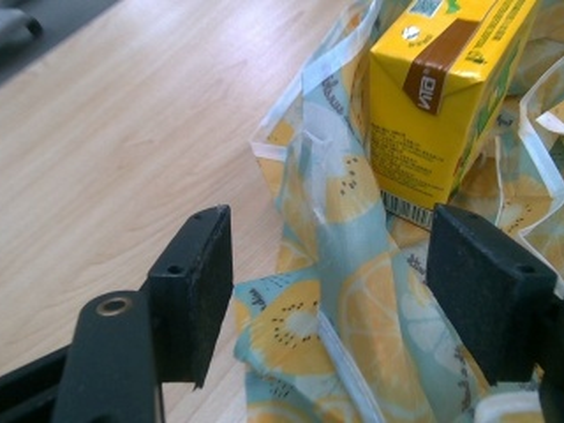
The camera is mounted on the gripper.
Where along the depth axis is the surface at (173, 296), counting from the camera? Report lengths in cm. 7.0 cm.
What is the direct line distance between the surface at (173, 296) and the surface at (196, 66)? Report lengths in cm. ~29.0 cm
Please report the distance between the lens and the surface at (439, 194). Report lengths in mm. It's about 176 mm away.
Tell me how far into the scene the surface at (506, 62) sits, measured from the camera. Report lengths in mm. Estimated at 136 mm.
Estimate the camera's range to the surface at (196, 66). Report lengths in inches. Around 12.6 in.
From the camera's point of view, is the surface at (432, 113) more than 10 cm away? Yes
